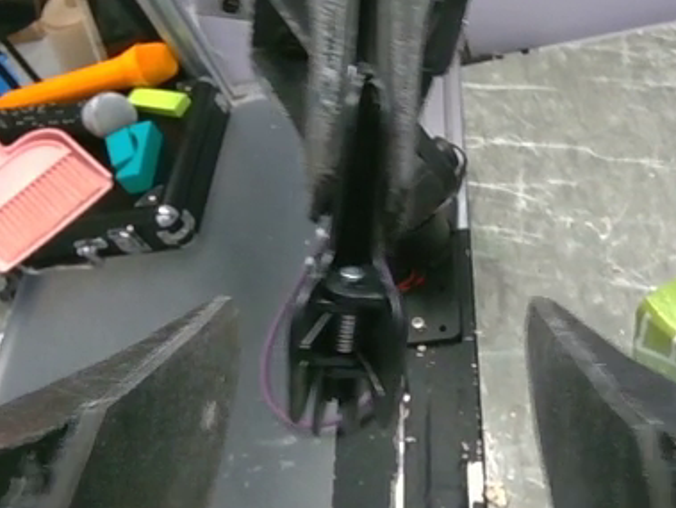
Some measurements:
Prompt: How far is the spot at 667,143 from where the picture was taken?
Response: 24.9 in

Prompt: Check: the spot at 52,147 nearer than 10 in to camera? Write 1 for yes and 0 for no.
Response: 0

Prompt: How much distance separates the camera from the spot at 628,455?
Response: 3.1 in

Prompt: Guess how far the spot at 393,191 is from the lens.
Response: 5.7 in

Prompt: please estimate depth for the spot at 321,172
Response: 5.7 in

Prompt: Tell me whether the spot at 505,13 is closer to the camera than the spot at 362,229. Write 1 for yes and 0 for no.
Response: 0

